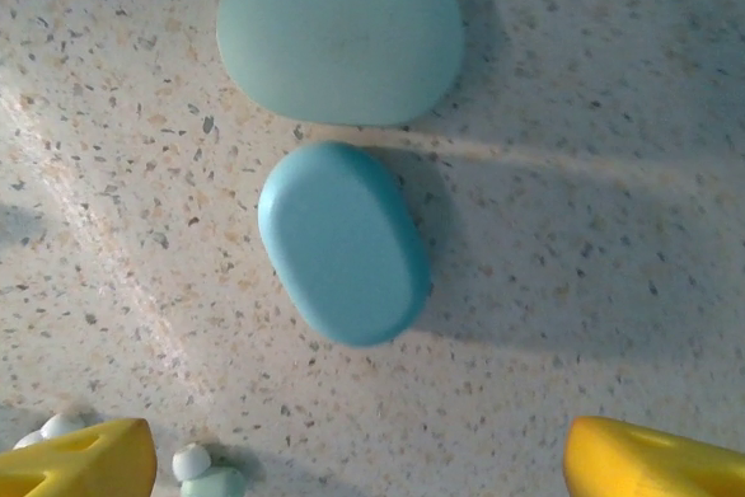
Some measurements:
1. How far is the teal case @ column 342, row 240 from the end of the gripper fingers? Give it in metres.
Approx. 0.053 metres.
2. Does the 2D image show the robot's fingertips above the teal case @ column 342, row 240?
No.
